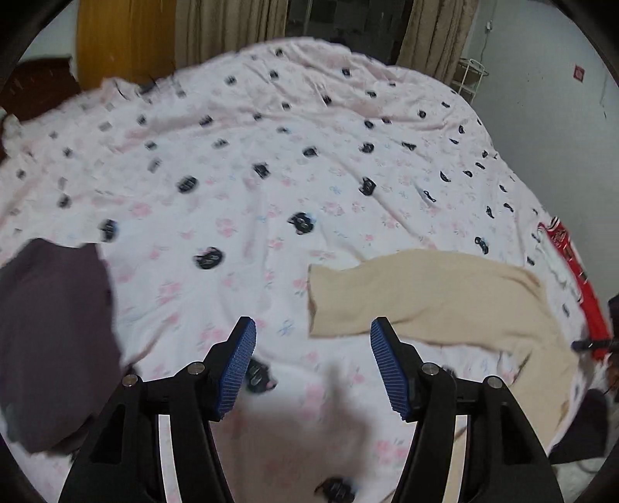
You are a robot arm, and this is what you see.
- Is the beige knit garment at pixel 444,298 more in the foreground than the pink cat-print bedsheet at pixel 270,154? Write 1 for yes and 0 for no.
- 1
